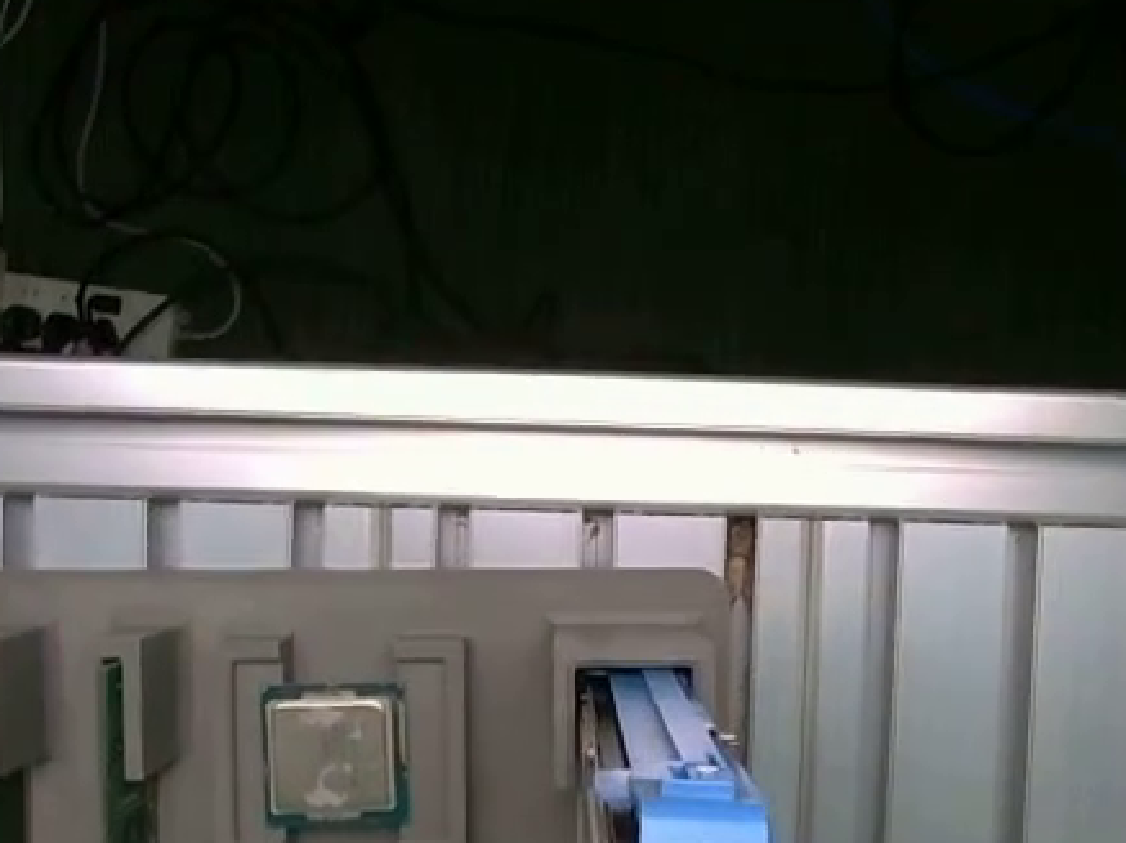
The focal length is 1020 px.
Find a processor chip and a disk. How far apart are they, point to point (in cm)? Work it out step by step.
Processor chip: pixel (333, 754), depth ~ 26.0 cm
Disk: pixel (663, 746), depth ~ 18.1 cm
Offset in the image plane ~ 8.4 cm
Depth offset = 26.0 - 18.1 = 7.9 cm
Straight-line distance = sqrt(offset in the image plane**2 + depth offset**2) = sqrt(8.4**2 + 7.9**2) = 11.5 cm
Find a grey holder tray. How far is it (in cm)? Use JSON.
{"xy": [496, 612], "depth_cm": 27.3}
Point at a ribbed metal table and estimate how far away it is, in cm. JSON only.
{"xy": [1086, 730], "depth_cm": 29.0}
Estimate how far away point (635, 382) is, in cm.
28.0
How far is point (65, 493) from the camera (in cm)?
27.7
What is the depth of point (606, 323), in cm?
110.8
